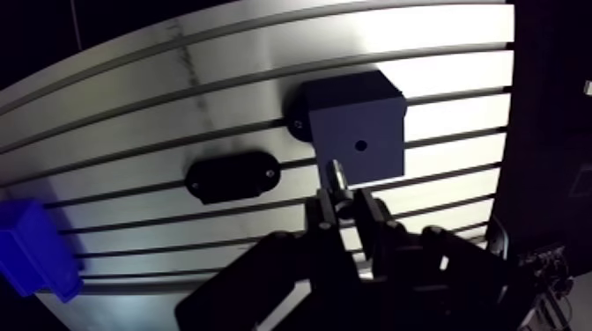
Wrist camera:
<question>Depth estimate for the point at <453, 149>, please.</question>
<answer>347 millimetres</answer>
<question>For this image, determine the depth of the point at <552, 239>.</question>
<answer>1835 millimetres</answer>
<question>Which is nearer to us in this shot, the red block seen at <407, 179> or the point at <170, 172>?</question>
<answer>Red block not found</answer>
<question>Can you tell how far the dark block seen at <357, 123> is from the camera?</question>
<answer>254 millimetres</answer>
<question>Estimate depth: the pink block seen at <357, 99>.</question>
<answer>No pink block in view</answer>
